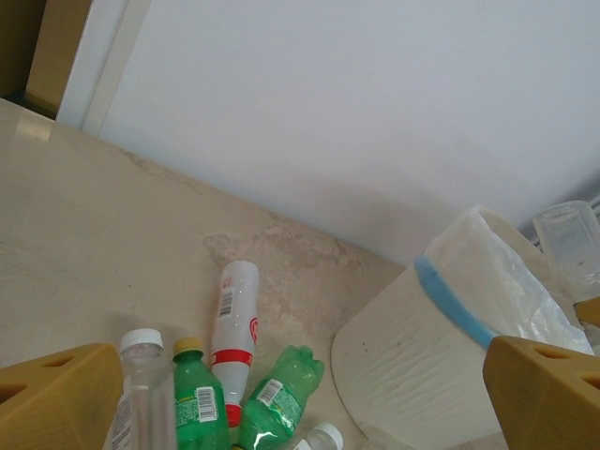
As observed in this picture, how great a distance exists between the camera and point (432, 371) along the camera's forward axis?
0.43m

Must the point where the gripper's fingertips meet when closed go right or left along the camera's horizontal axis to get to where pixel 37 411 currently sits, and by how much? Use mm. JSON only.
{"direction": "left", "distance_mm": 49}

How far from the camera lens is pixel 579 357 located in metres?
0.08

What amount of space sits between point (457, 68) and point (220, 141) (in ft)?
1.39

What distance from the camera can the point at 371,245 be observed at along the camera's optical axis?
0.89 m

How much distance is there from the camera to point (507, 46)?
0.60 metres

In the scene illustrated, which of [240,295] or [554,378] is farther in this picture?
[240,295]

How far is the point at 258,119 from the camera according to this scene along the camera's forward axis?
63.0cm

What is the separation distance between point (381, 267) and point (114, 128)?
24.93 inches

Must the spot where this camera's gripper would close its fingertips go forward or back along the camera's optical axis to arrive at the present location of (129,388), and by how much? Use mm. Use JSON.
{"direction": "forward", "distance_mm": 232}

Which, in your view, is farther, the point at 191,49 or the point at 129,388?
the point at 191,49

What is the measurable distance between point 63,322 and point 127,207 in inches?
7.72

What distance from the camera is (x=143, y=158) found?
0.62 meters

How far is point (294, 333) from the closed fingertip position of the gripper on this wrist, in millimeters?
488

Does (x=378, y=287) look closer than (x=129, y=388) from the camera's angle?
No

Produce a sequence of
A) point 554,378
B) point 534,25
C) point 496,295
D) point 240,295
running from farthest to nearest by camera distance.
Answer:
point 534,25, point 240,295, point 496,295, point 554,378

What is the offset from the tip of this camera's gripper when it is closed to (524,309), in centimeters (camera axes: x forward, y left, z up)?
(25.9, -22.1, -5.1)

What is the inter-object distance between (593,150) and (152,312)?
2.988 feet

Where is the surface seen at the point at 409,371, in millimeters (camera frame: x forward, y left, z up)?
(448, -139, -184)

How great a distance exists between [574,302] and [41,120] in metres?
0.74

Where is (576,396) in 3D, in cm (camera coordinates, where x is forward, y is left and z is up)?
(6.3, -4.9, -3.0)

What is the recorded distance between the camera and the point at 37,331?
1.161ft

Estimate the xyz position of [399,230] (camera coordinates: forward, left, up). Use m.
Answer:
(0.862, -0.244, -0.018)

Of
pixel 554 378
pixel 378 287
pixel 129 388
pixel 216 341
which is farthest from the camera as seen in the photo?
pixel 378 287

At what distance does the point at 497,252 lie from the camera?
377 millimetres

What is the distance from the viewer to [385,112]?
0.65 m

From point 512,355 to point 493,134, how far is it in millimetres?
742
